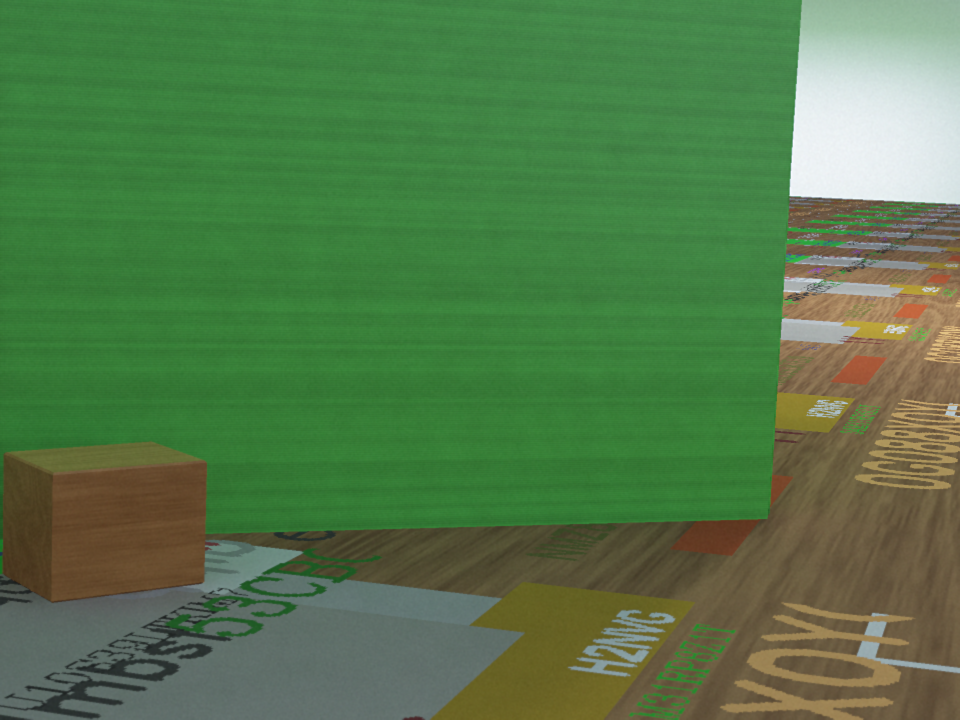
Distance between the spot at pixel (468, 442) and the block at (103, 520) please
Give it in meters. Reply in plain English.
About 0.118 metres apart.

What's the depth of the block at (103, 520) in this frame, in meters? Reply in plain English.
It's 0.388 metres away.

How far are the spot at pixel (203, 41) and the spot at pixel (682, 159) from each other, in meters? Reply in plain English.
I'd say 0.134 metres.

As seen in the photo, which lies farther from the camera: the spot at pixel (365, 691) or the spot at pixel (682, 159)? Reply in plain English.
That's the spot at pixel (682, 159).

